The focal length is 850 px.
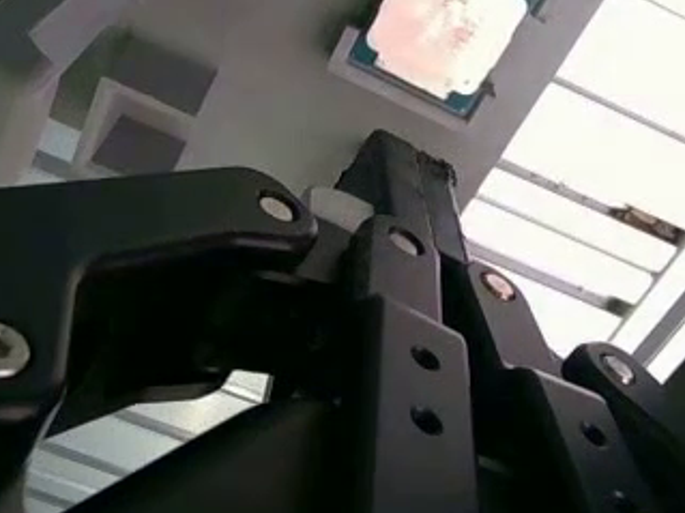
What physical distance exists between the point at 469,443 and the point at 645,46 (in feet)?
0.829

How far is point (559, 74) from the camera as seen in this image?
0.305 metres

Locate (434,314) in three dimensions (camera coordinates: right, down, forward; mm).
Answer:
(12, 7, 109)

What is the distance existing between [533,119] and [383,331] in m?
0.239

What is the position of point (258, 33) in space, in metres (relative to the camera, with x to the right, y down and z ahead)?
(-0.030, -0.079, 0.297)

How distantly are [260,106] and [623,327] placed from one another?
183mm

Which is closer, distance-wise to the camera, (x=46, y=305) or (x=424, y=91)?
(x=46, y=305)

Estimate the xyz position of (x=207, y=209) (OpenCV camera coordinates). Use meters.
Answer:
(-0.017, -0.006, 0.104)

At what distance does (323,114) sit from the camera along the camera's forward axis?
31.2cm

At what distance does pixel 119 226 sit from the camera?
94 mm

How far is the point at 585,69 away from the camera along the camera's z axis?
304mm

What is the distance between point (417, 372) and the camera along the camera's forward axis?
9.0cm

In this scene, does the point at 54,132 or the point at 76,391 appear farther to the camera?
the point at 54,132

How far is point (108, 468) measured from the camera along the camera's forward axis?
1.422ft

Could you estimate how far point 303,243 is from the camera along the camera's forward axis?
0.370 ft

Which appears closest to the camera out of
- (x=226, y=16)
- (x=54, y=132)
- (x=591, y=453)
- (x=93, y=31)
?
(x=591, y=453)

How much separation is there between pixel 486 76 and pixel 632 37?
55mm

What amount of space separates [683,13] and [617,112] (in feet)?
0.136

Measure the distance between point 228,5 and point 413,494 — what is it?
24.8cm

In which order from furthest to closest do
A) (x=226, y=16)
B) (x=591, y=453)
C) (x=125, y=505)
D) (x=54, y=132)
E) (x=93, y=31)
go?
(x=54, y=132)
(x=226, y=16)
(x=93, y=31)
(x=591, y=453)
(x=125, y=505)

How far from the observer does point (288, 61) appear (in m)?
0.302

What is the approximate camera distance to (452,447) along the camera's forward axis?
0.082 meters

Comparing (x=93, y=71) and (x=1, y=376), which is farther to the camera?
(x=93, y=71)
